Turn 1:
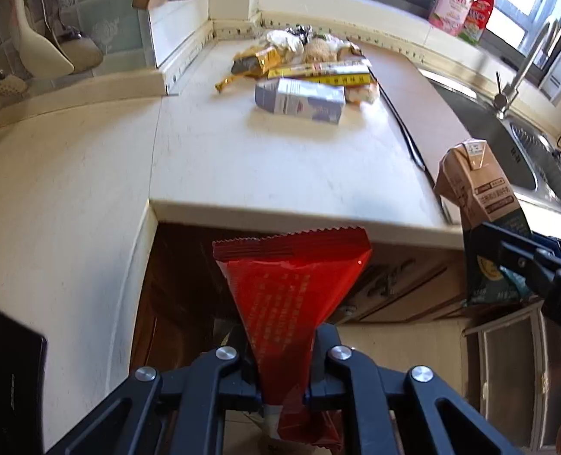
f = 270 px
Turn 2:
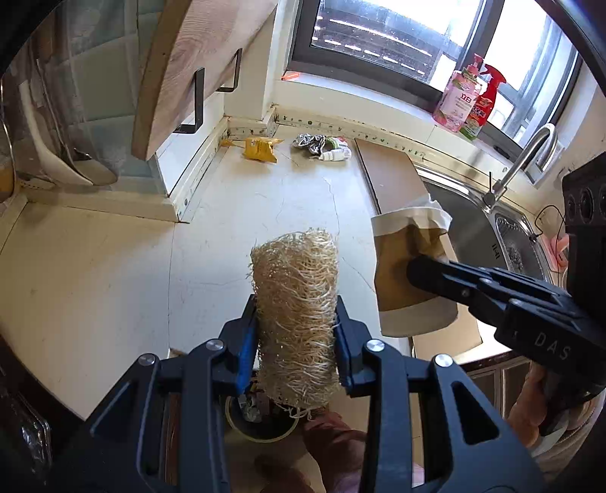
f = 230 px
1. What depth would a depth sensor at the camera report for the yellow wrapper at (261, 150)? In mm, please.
467 millimeters.
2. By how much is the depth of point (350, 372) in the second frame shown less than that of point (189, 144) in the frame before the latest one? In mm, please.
240 millimeters.
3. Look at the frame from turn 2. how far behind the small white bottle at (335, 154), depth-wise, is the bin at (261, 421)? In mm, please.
231 millimeters.
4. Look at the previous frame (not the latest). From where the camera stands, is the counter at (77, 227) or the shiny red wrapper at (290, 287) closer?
The shiny red wrapper.
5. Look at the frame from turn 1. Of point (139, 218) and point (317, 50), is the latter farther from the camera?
Yes.
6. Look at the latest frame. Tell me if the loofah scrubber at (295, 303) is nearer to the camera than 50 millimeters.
No.
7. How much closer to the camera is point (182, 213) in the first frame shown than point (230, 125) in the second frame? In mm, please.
237 millimeters.
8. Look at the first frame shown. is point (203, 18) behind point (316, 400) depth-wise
Yes.
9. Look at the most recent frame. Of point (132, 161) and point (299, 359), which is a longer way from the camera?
Point (132, 161).
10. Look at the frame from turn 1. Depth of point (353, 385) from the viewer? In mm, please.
62 millimeters.
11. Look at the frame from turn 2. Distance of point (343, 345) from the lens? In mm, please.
82 millimeters.
